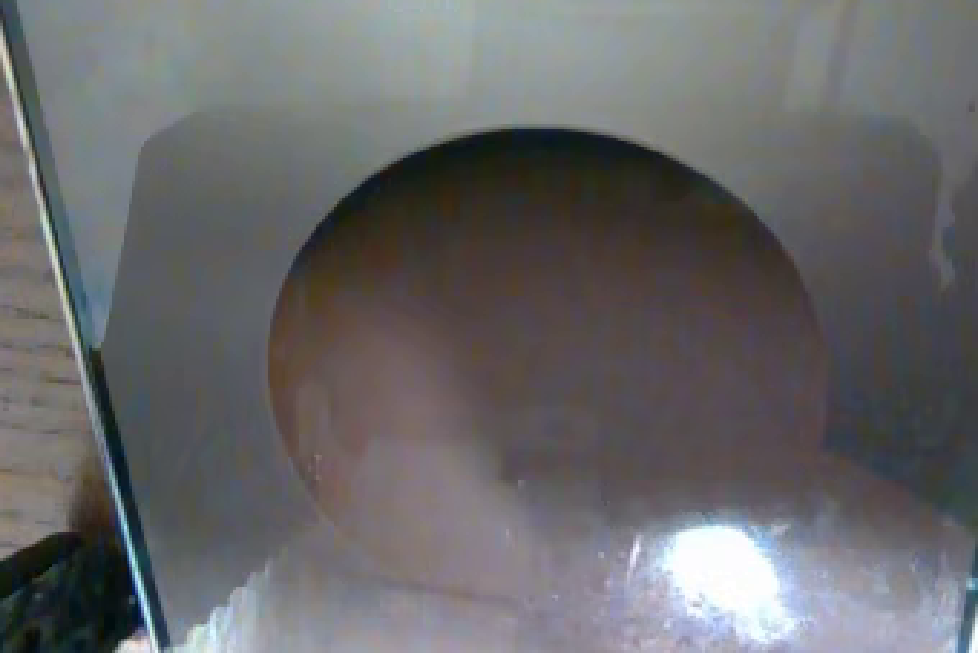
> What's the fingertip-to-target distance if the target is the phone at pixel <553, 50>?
2 inches
